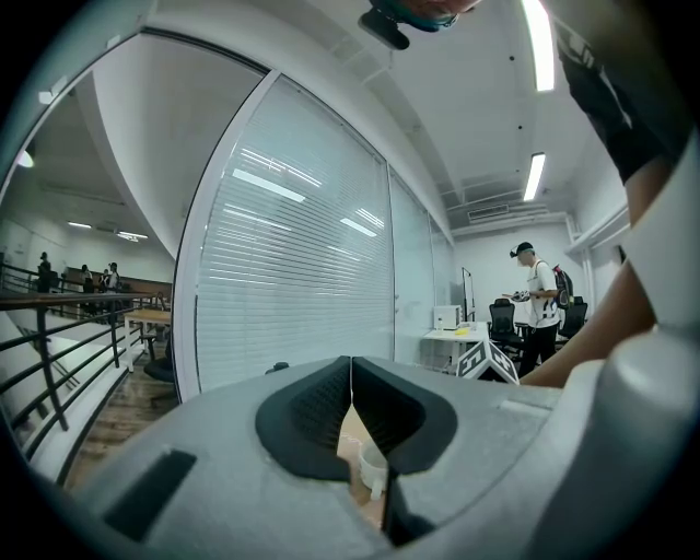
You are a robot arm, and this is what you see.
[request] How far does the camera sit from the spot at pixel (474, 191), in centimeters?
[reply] ~256.5 centimeters
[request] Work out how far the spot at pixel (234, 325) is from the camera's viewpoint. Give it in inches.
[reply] ~16.7 inches
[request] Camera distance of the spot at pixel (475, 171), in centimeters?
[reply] ~211.7 centimeters
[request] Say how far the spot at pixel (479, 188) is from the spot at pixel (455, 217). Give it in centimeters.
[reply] ~80.6 centimeters
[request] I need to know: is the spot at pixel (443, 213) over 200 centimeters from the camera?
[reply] Yes
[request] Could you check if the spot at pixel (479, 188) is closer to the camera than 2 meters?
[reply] No
